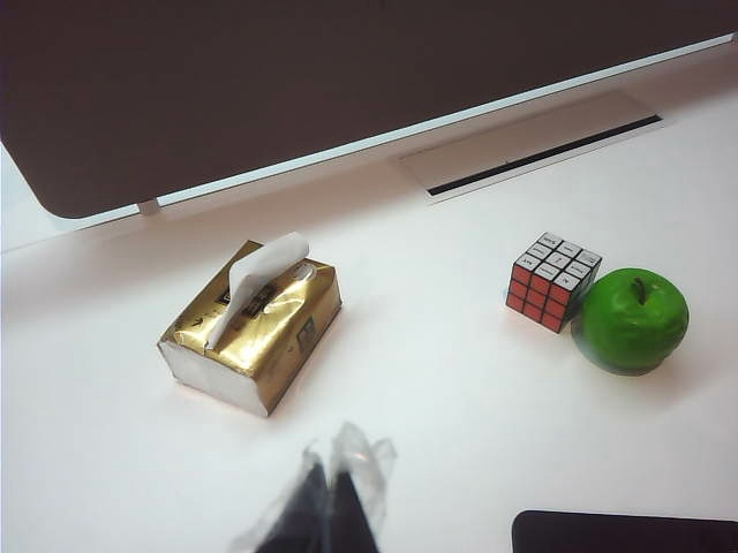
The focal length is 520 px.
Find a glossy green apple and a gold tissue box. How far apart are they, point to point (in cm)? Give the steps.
Glossy green apple: at (634, 310), depth ≈ 41.5 cm
Gold tissue box: at (270, 339), depth ≈ 42.3 cm
Offset in the image plane ≈ 29.1 cm
Depth offset = 42.3 - 41.5 = 0.8 cm
Total distance = sqrt(offset in the image plane^2 + depth offset^2) = sqrt(29.1^2 + 0.8^2) = 29.1 cm
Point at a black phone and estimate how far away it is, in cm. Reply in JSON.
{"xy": [539, 530], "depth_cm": 35.9}
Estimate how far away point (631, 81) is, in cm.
82.3
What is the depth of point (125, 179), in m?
0.588
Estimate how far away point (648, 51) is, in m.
0.828
